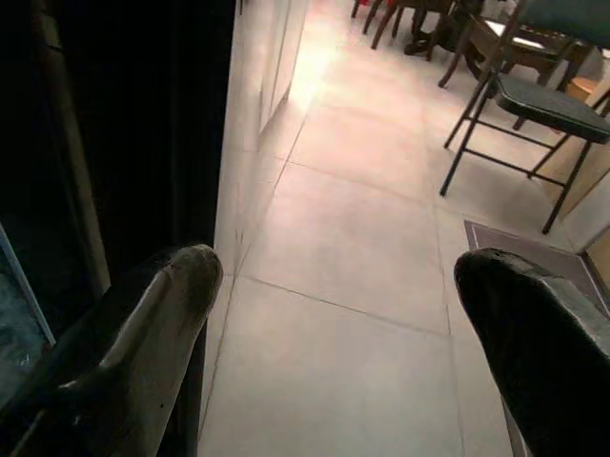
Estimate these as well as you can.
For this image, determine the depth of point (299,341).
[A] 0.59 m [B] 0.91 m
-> B
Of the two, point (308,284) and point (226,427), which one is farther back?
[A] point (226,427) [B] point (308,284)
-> B
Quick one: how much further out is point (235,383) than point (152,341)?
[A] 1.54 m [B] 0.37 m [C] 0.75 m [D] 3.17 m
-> C
